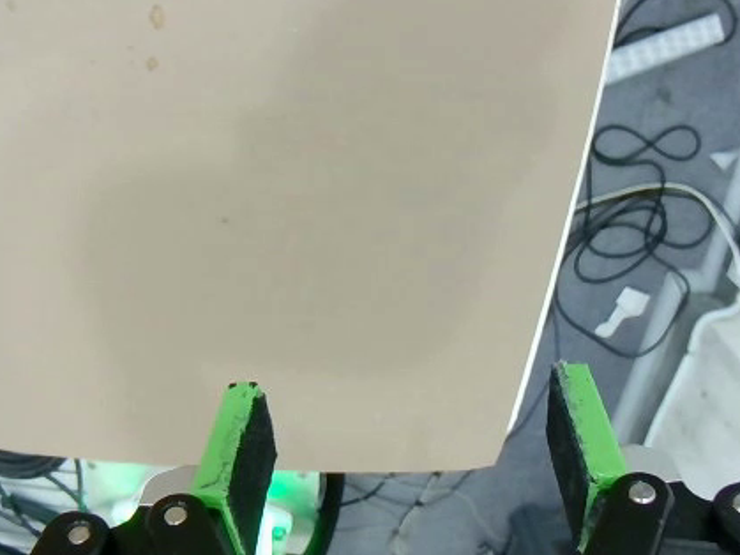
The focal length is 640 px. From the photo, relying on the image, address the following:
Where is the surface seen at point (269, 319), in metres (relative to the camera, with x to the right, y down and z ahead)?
(-0.057, 0.023, 0.357)

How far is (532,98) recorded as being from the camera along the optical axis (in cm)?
30.9

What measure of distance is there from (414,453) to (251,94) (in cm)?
25.6

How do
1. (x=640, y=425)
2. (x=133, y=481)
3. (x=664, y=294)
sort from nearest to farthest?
(x=133, y=481) < (x=664, y=294) < (x=640, y=425)

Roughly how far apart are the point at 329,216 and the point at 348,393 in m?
0.118

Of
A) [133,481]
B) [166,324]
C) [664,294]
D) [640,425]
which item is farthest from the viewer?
[640,425]

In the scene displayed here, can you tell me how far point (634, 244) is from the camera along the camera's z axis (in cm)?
147.3

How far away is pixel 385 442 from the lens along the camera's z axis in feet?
1.354

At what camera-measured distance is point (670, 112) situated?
1.309m

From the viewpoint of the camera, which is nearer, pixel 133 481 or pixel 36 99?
pixel 36 99

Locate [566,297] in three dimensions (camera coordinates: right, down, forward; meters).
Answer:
(0.480, 0.052, 1.522)

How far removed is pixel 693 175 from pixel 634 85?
295mm

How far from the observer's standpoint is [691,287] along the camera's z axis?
153.6cm

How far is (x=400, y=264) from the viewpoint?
34.8 cm

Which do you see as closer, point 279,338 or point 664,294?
point 279,338

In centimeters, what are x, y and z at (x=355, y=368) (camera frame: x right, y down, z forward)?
(-0.9, 5.4, 38.0)

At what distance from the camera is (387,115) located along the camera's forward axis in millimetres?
307

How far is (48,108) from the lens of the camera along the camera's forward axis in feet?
0.937

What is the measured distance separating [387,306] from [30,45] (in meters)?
0.237

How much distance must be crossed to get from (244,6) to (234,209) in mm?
103

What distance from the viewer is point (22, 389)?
36.6 centimetres

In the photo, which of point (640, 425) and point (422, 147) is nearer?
point (422, 147)

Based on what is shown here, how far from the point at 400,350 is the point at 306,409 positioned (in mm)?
71
